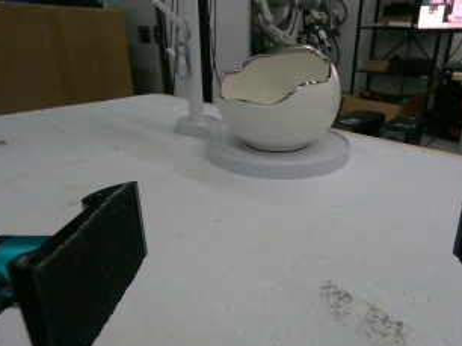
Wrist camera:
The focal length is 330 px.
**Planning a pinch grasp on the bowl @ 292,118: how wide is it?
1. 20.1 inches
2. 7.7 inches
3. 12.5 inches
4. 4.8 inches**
4. 4.8 inches

